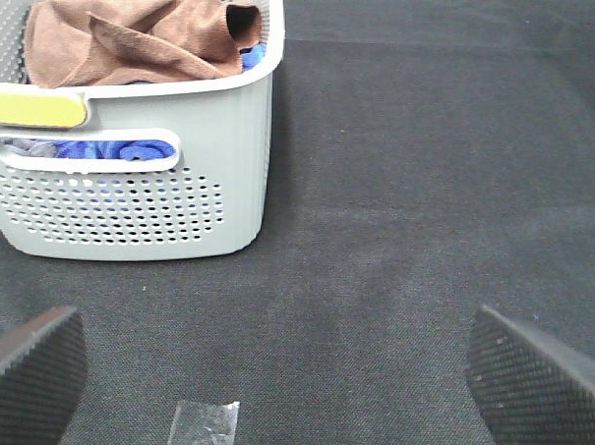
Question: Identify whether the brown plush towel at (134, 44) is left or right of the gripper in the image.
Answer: left

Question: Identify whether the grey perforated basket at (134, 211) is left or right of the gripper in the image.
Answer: left

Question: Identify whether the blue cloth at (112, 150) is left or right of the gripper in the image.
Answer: left

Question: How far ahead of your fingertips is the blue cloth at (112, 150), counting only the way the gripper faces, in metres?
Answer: approx. 0.222 metres

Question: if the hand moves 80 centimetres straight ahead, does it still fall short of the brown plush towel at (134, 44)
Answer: nope

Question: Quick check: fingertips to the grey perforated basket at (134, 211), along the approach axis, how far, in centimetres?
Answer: approx. 25.1 centimetres

